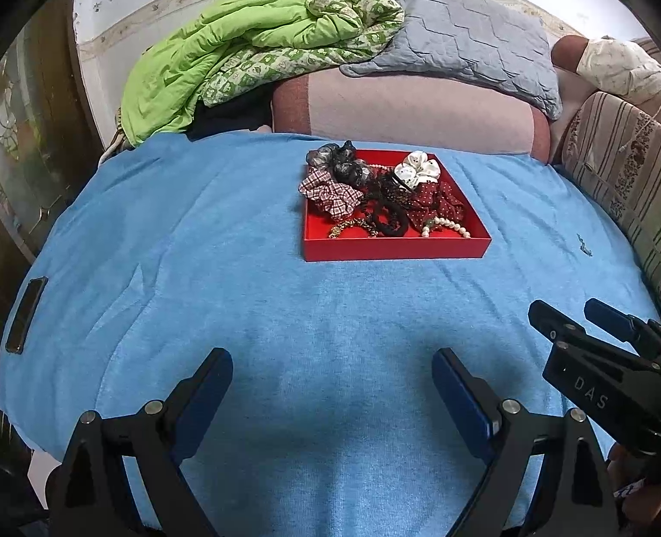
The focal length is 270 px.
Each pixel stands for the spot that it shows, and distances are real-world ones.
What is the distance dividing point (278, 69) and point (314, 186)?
407 millimetres

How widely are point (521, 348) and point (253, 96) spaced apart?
0.739 metres

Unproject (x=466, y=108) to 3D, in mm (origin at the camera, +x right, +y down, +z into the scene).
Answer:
(337, -403, 513)

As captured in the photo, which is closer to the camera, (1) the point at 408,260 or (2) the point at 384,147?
(1) the point at 408,260

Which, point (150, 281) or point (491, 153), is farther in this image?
point (491, 153)

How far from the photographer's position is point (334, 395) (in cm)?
20.4

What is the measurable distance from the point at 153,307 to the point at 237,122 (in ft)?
1.798

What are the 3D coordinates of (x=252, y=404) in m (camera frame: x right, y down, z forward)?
(-0.066, 0.114, 0.197)

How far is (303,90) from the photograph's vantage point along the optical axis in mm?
527

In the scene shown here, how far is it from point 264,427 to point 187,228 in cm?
29.3

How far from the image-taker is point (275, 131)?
0.620 meters

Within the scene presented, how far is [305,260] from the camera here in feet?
1.013

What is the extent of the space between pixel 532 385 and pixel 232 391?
0.953 feet

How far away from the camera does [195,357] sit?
0.224 meters

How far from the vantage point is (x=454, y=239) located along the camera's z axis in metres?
0.295

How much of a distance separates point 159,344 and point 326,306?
184 millimetres

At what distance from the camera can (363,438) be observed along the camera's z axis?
178 millimetres

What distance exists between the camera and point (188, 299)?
0.267m

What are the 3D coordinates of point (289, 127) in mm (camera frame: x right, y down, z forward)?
(-100, -349, 584)

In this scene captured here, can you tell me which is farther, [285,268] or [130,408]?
[285,268]

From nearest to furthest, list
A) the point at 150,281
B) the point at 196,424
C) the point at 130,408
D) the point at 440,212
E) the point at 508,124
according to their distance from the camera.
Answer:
the point at 196,424 < the point at 130,408 < the point at 150,281 < the point at 440,212 < the point at 508,124

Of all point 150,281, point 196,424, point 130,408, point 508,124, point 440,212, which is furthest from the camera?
point 508,124

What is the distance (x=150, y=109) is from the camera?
0.499 meters
